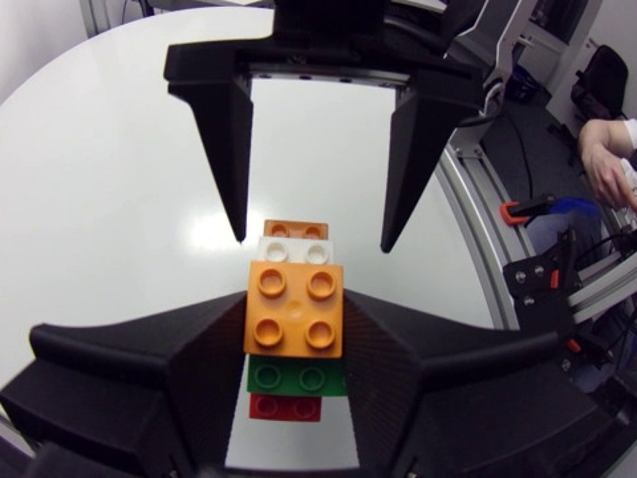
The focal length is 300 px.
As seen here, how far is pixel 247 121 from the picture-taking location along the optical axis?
0.137 m

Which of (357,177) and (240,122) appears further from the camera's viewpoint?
(357,177)

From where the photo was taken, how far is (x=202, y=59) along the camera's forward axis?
0.109m

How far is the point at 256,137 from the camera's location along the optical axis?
0.367m

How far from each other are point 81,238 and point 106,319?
0.337 ft

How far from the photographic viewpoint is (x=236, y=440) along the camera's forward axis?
20.6cm

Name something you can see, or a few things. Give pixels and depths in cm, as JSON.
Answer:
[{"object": "small orange brick", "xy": [295, 229], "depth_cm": 15.1}, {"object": "green brick", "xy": [295, 379], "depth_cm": 9.9}, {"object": "red brick", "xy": [284, 406], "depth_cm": 10.4}, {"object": "large orange brick", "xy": [295, 308], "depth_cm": 9.7}]

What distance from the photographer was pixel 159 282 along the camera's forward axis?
0.258 metres

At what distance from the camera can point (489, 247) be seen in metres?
0.299

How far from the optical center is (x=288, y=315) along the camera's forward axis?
0.096 meters

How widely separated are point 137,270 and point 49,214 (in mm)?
161

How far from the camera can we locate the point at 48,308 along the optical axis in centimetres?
21.3

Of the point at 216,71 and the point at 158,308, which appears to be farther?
the point at 158,308

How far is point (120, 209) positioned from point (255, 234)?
6.32 inches

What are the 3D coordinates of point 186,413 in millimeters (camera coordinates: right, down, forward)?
(-22, 31, 43)

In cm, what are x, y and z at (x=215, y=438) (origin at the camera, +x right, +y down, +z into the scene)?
(-2.4, 5.0, 6.0)

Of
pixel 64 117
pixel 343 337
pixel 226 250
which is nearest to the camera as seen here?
pixel 343 337

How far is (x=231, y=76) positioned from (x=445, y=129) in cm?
9.5
